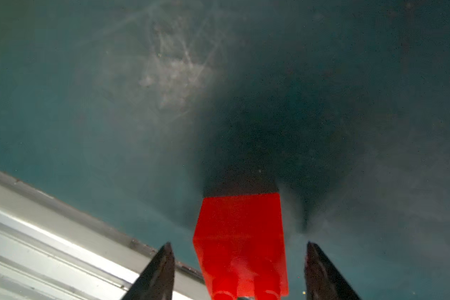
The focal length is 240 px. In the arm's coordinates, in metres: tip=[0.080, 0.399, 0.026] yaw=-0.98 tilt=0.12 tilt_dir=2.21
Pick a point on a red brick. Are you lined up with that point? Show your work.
Red brick: at (240, 228)
Going straight down, the gripper lands at: (232, 261)
Offset right in the image ~ 0.003 m
Offset up in the image ~ 0.020 m
Image right, in the arm's axes = (cos(yaw), sin(yaw)) = (cos(-0.98), sin(-0.98)) = (0.557, -0.830)
Image up, in the arm's axes = (-sin(yaw), cos(yaw)) = (0.830, 0.557)
Move = offset right * image right + offset up * image up = 0.003 * (0.557, -0.830) + 0.020 * (0.830, 0.557) = (0.018, 0.009) m
Goal = tip + move = (0.080, 0.399) + (0.018, 0.009) = (0.098, 0.408) m
Distance to move = sqrt(0.018**2 + 0.009**2) = 0.02012 m
Lined up (within 0.02 m)? 0.02012 >= 0.02, so no
